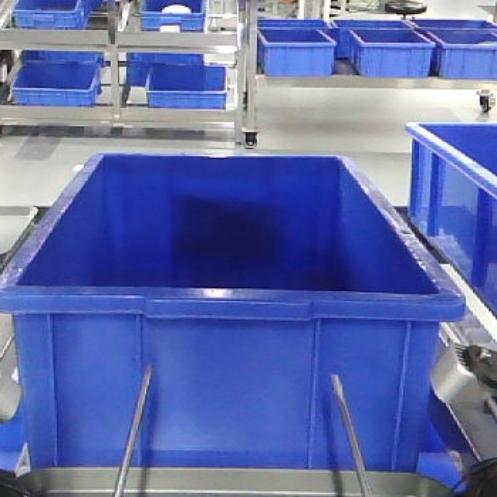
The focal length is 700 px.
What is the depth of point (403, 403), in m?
0.553
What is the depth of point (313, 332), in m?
0.531
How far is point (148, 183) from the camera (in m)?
0.964
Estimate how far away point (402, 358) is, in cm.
53.8
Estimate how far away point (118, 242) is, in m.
0.987
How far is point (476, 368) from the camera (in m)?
0.339
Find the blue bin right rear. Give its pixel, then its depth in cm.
(473, 199), 92.8 cm
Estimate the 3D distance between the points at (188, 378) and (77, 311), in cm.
10.4
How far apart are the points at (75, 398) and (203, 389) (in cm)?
10.2
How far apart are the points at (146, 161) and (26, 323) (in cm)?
45.6
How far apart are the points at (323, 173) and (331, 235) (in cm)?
8.8
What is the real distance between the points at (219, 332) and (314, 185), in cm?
45.9
